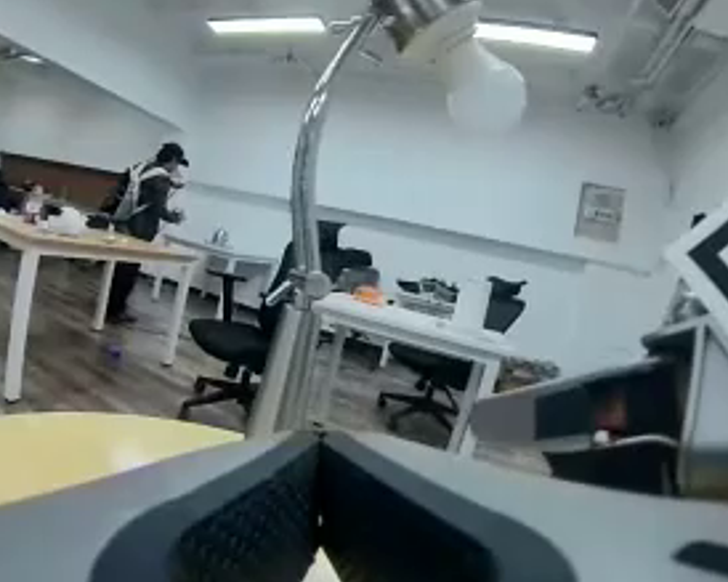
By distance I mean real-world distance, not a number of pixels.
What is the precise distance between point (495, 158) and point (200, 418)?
3656 mm

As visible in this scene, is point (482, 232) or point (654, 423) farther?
point (482, 232)

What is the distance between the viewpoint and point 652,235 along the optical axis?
12.054 feet

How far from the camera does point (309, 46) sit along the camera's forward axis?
4040 millimetres

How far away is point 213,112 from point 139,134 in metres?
1.050

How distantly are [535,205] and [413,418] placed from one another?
2539 millimetres

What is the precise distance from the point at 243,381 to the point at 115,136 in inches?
172.94

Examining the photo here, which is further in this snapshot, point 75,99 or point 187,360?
point 75,99

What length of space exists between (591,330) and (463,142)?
92.29 inches

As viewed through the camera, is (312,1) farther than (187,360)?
Yes

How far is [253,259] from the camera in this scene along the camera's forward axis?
4.215 meters

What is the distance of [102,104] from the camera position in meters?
4.459

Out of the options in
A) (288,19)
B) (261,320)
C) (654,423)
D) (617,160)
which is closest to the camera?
(654,423)

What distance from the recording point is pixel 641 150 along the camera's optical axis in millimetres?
3629

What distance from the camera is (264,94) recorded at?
4581 millimetres

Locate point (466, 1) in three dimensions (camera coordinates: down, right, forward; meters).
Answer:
(-0.165, 0.064, 0.195)

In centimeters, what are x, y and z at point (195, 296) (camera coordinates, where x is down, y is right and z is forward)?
(9.7, -198.5, 450.0)

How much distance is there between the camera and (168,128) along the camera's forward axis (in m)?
4.669

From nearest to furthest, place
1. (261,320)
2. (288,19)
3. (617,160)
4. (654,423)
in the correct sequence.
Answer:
(654,423) → (261,320) → (288,19) → (617,160)

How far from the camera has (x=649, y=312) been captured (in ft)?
11.907

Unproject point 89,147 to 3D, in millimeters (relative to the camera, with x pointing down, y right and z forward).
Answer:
(-1901, -3764, 4495)

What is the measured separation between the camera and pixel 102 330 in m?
2.594

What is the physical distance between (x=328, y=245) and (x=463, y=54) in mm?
2004
